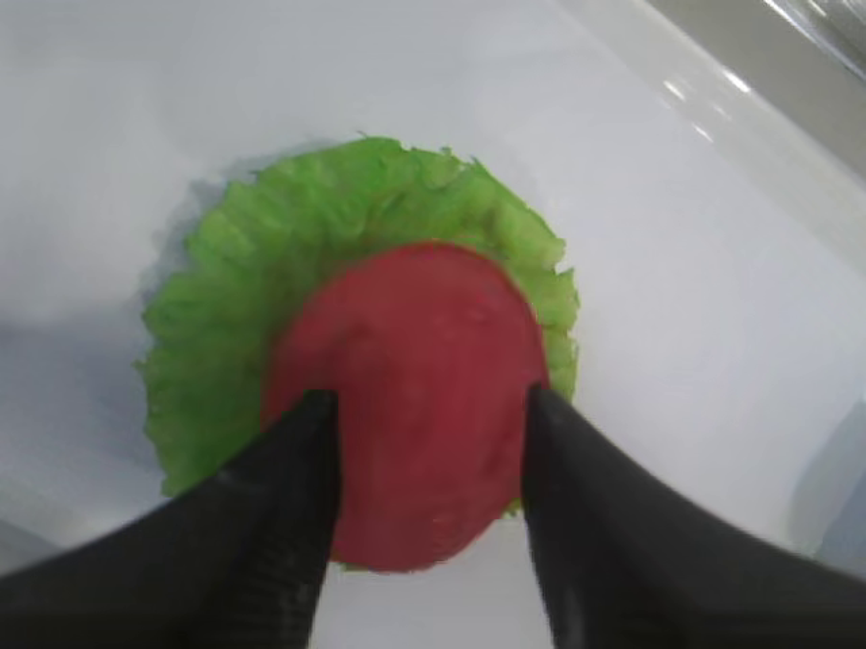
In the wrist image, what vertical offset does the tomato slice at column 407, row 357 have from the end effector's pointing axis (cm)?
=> Up 1.0 centimeters
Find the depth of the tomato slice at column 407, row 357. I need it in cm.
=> ~13.1 centimeters
